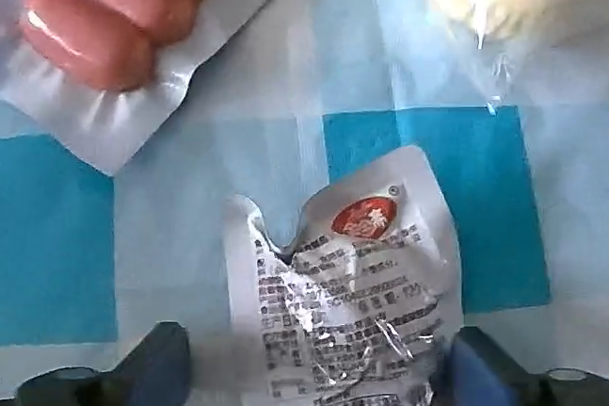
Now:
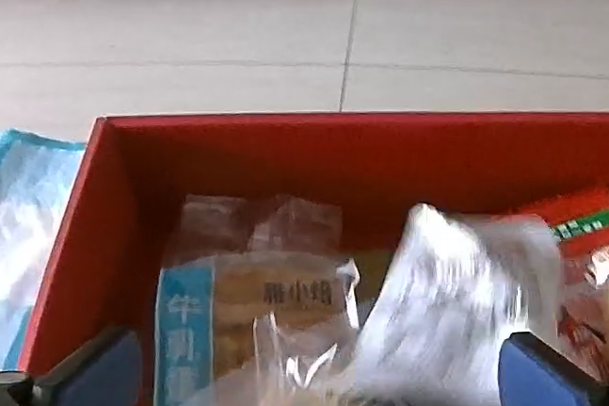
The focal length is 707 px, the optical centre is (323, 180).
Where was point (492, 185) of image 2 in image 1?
out of view
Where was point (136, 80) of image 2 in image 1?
out of view
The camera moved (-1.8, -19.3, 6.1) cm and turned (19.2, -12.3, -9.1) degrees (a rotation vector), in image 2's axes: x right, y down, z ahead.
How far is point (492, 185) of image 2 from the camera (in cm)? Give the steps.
In image 1: out of view, so can't triangulate
Depth: about 27.1 cm
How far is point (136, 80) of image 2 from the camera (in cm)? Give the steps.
In image 1: out of view, so can't triangulate
Depth: about 78.7 cm
